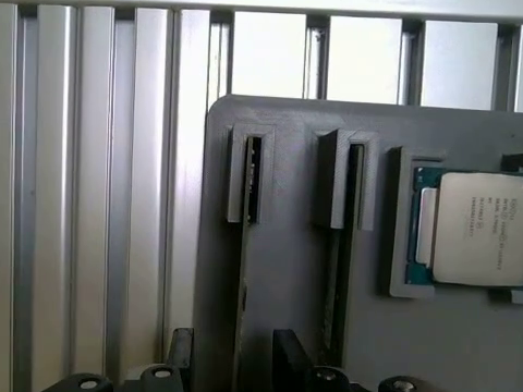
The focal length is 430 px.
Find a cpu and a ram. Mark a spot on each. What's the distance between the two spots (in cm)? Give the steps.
Cpu: at (482, 228), depth ~ 15.9 cm
Ram: at (248, 182), depth ~ 15.0 cm
Offset in the image plane ~ 9.0 cm
Depth offset = 15.9 - 15.0 = 0.9 cm
Distance = sqrt(offset in the image plane**2 + depth offset**2) = sqrt(9.0**2 + 0.9**2) = 9.0 cm
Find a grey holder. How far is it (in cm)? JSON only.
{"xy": [288, 248], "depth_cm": 17.4}
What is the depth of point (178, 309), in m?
0.181
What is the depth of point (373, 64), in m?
0.177
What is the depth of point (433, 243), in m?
0.161
